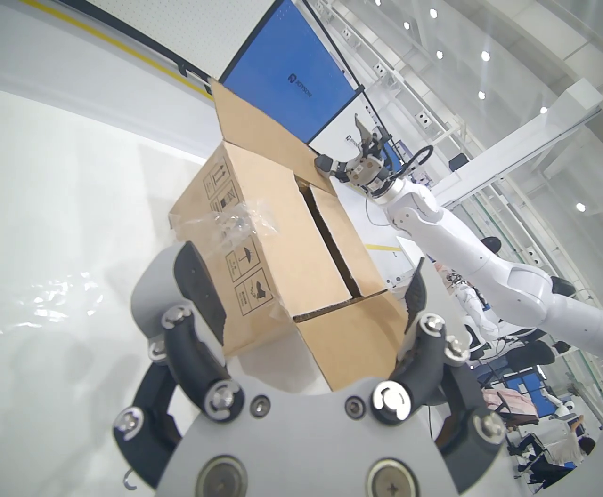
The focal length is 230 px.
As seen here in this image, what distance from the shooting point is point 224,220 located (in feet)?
0.830

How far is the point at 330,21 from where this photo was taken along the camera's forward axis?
4883 millimetres

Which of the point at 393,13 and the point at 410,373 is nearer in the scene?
the point at 410,373

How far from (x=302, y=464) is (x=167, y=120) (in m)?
1.900

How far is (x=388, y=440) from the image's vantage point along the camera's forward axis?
0.167 feet

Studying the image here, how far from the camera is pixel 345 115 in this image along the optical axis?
2.936 m

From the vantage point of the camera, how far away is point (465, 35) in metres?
4.061

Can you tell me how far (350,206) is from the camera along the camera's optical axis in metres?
3.590

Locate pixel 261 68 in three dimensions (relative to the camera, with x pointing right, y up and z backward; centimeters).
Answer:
(-43.9, 172.3, -208.4)

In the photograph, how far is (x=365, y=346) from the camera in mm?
245

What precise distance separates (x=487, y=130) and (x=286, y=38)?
5.039 m

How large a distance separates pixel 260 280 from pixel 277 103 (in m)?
2.774

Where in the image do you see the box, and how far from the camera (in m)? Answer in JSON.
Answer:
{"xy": [282, 234], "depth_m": 0.257}

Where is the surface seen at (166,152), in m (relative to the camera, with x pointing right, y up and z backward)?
(-0.267, 0.184, -0.416)

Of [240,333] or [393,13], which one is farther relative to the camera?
[393,13]

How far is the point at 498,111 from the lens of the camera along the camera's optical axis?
4.542 metres

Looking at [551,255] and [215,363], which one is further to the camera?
[551,255]

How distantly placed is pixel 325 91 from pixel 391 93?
3540 millimetres

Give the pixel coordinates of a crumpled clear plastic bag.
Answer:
(235, 224)
